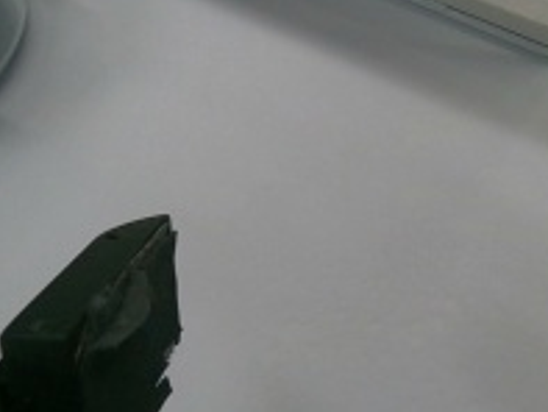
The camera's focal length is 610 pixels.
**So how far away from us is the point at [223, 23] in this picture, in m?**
0.276 metres

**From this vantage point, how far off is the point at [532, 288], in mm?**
195 millimetres

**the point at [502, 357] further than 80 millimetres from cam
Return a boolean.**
true

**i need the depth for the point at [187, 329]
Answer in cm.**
20.5 centimetres

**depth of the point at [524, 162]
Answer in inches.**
8.6 inches

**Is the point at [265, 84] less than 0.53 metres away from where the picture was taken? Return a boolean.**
true

